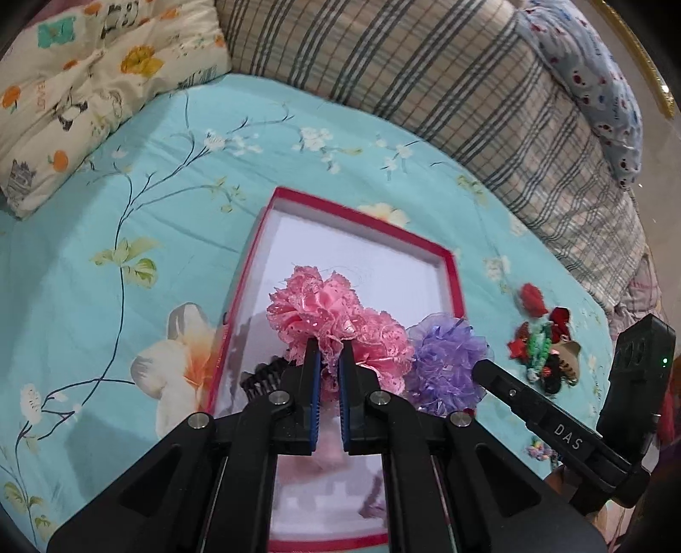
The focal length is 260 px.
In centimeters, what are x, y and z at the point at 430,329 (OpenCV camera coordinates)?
(7.7, 3.8, 18.6)

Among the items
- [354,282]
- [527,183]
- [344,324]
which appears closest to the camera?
[344,324]

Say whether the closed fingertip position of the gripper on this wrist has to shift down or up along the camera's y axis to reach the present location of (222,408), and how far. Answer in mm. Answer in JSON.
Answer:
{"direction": "down", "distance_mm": 50}

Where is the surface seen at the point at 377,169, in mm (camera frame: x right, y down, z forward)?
(66, -146, 326)

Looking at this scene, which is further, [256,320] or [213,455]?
[256,320]

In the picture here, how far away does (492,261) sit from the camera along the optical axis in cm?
35.2

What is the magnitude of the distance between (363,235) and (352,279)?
57mm

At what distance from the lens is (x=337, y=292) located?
12.8 cm

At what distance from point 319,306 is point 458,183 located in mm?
360

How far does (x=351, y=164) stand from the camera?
31.4 cm

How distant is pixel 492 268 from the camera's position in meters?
0.348

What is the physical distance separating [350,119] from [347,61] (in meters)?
0.104

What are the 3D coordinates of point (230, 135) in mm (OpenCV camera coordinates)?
(-120, -177, 272)

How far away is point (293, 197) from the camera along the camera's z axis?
246 mm

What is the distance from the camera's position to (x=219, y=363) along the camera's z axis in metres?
0.146

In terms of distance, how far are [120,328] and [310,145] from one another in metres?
0.292

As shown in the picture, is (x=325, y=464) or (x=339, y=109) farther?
(x=339, y=109)

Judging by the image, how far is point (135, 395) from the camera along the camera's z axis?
0.130 m

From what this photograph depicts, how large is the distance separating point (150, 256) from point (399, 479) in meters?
0.224

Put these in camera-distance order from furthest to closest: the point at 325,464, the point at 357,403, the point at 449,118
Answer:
the point at 449,118 → the point at 325,464 → the point at 357,403

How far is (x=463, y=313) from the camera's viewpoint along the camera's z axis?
244 mm

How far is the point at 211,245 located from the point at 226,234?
1.8cm

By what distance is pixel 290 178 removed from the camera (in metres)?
0.277

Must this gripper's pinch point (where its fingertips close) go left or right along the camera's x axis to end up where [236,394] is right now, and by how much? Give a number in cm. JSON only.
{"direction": "left", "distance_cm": 6.2}

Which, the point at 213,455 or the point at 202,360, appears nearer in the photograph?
the point at 213,455

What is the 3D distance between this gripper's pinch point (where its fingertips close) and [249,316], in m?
0.085

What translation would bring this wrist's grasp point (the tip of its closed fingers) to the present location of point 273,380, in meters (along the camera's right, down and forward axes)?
(-0.035, 0.030, 0.028)
